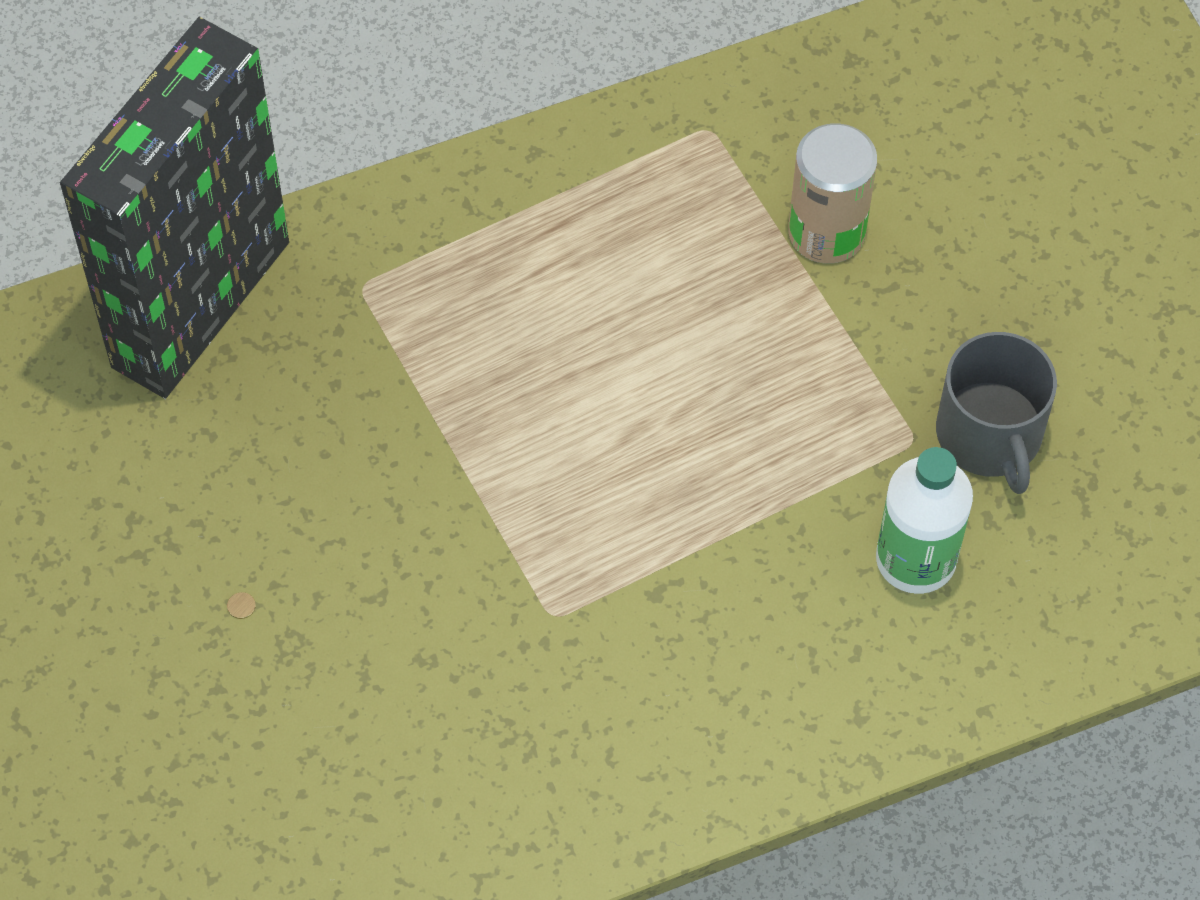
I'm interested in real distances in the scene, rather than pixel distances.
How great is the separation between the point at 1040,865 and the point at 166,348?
3.754 ft

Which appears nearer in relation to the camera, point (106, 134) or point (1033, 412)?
point (106, 134)

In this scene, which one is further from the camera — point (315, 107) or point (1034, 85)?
point (315, 107)

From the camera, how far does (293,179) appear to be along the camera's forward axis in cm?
353.5

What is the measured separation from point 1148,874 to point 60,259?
1368mm

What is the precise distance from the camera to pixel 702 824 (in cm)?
239.8

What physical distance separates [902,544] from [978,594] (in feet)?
0.337

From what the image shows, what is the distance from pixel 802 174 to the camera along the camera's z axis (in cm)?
253.3

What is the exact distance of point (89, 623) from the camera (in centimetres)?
247.4

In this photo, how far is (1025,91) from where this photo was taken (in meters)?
2.712

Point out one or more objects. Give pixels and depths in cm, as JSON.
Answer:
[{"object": "mug", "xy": [996, 406], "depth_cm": 256.4}, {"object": "can", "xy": [832, 193], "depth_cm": 252.8}]

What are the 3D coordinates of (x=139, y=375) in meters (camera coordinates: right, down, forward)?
(-0.378, -0.061, 2.556)

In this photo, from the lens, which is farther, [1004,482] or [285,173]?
[285,173]

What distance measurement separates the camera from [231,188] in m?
2.470

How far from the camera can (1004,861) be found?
316.3cm

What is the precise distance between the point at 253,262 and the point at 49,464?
0.238 meters

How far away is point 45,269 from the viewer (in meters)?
3.479

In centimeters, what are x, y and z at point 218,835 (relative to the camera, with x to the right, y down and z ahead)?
(-29.3, 29.6, 239.2)
